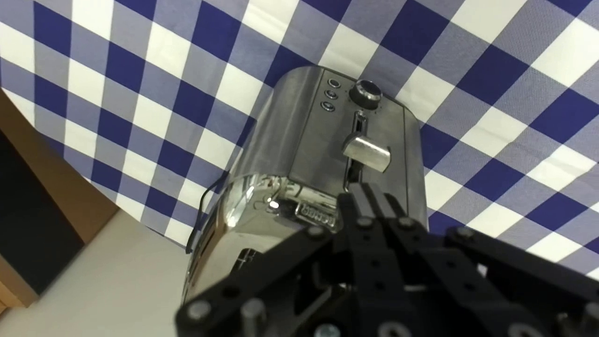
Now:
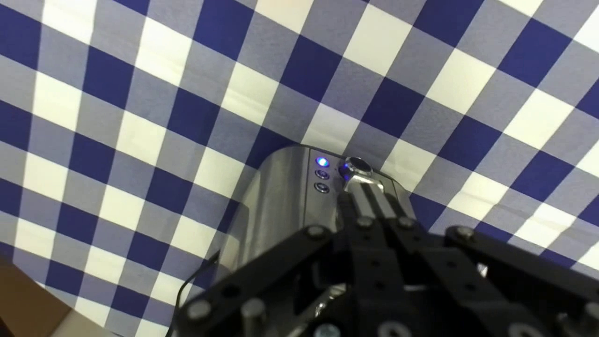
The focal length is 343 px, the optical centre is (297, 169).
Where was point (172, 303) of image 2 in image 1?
[196, 207]
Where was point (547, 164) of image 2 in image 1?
[574, 103]
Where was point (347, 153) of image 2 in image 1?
[362, 77]
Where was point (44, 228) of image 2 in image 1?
[88, 130]
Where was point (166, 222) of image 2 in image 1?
[191, 133]
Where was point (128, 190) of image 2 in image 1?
[157, 101]
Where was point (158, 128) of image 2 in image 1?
[184, 42]
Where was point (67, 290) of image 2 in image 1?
[108, 187]
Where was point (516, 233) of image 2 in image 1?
[529, 173]
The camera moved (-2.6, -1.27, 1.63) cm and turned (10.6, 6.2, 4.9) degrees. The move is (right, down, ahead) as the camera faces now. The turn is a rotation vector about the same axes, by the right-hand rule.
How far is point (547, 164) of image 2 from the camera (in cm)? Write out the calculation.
Same point in image 1: (574, 103)
Lens distortion: small
Corrected for the turn = (574, 103) rotated by (-10.6, -6.2, -4.9) degrees = (509, 150)
Disparity in x = 509 - 547 = -38 px
Pixels from centre = 509 - 297 = 212 px
Depth = (focal length · move right - pixels from centre · move ahead) / disparity = (343 · (-2.6) - 212 · 1.63) / (-38) = (-891.8 - 345.56) / (-38) = -1237.36 / (-38) = 32.6 cm
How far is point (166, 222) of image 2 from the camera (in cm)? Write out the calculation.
Same point in image 1: (191, 133)
Lens distortion: small
Corrected for the turn = (191, 133) rotated by (-10.6, -6.2, -4.9) degrees = (149, 208)
Disparity in x = 149 - 166 = -17 px
Pixels from centre = 149 - 297 = -148 px
Depth = (focal length · move right - pixels from centre · move ahead) / disparity = (343 · (-2.6) - (-148) · 1.63) / (-17) = (-891.8 - (-241.24)) / (-17) = -650.56 / (-17) = 38.3 cm
